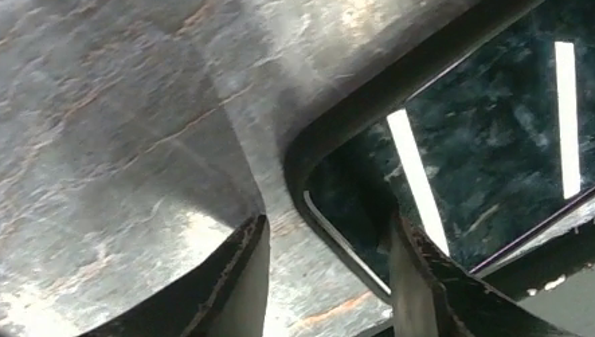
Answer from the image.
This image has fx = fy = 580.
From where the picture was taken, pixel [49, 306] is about 6in away.
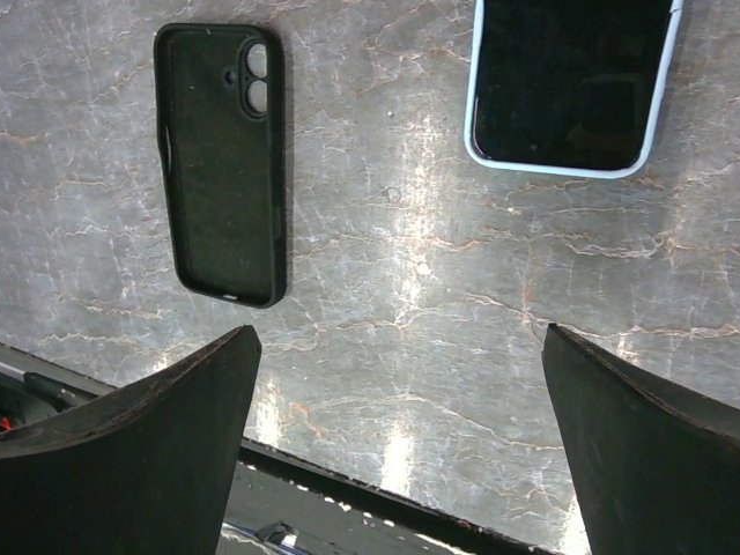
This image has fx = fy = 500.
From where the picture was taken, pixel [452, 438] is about 11in away.
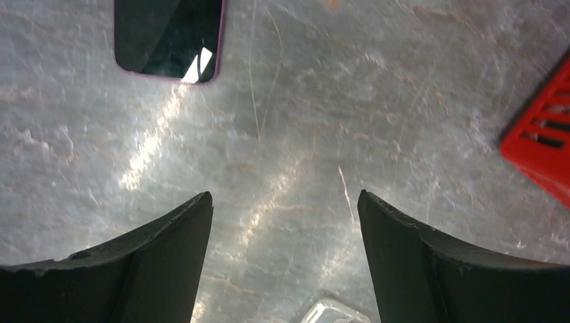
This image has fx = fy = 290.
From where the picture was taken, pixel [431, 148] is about 11in away.
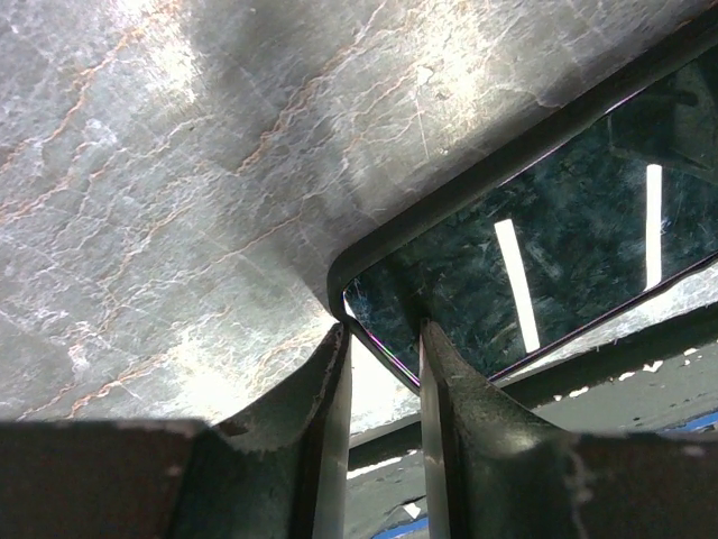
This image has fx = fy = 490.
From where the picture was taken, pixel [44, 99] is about 4in away.
